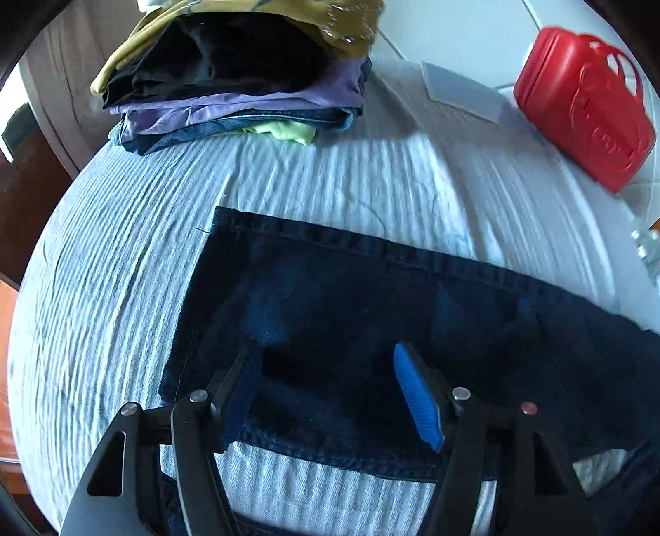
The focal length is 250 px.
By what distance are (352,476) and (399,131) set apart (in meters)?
0.273

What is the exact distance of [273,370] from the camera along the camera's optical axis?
11.9 centimetres

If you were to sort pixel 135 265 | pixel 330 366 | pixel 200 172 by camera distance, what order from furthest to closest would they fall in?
pixel 200 172
pixel 135 265
pixel 330 366

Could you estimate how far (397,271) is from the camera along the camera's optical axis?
143 millimetres

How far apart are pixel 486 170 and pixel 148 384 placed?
325 millimetres

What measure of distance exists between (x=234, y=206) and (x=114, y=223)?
11.7 cm

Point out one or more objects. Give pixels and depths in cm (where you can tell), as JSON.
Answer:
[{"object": "red plastic case", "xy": [585, 123]}, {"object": "white ribbed bed sheet", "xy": [123, 231], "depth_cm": 15.2}]

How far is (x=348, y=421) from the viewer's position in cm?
11.0

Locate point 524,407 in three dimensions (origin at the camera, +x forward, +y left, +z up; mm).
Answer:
(61, -67, -44)

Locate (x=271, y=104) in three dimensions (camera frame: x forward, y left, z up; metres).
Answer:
(0.166, 0.047, 0.141)

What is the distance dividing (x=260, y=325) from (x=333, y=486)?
3.68 inches

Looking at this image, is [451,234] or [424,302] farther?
[451,234]

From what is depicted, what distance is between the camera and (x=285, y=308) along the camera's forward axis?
0.432 feet

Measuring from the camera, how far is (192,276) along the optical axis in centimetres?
13.8

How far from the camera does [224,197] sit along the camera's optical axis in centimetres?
16.6

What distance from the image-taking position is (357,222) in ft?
0.532

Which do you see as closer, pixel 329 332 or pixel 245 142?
pixel 329 332

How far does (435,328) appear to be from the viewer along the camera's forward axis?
5.14 inches
